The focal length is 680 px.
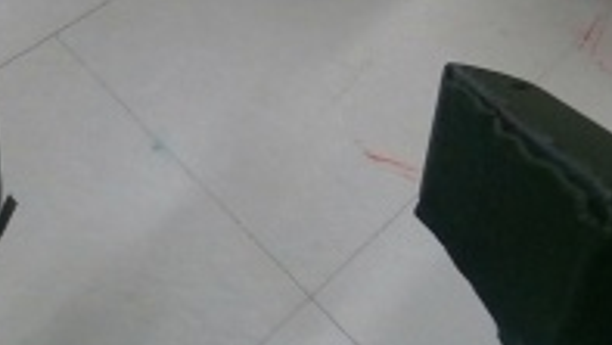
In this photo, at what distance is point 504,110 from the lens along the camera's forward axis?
97mm

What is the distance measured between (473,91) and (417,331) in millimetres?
68

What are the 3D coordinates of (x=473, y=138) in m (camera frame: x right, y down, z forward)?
(0.023, -0.005, 0.102)

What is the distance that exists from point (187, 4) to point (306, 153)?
54 millimetres

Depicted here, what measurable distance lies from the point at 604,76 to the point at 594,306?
0.133 meters

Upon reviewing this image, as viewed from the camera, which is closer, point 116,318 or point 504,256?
point 504,256

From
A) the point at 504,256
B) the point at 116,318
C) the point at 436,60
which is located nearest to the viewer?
the point at 504,256

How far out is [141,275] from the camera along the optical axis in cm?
14.3

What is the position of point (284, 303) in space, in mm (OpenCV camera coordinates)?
(-5, 28, 149)

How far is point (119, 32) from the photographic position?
0.172 m

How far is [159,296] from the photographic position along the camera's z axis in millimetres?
142

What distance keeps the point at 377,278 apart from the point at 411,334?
14 millimetres

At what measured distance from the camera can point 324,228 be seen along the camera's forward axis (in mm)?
160

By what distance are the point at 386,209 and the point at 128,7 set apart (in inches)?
3.36

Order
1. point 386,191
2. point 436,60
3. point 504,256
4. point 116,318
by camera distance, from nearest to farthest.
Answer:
point 504,256, point 116,318, point 386,191, point 436,60

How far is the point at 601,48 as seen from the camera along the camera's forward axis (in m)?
0.208

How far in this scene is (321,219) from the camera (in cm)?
16.1

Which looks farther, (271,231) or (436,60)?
(436,60)

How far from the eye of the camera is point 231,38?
7.11 inches

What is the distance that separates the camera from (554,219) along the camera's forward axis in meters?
0.088

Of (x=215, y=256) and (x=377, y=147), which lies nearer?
(x=215, y=256)

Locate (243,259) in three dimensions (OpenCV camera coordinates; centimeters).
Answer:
(-1.4, 1.9, 15.1)

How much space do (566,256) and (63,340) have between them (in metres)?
0.094
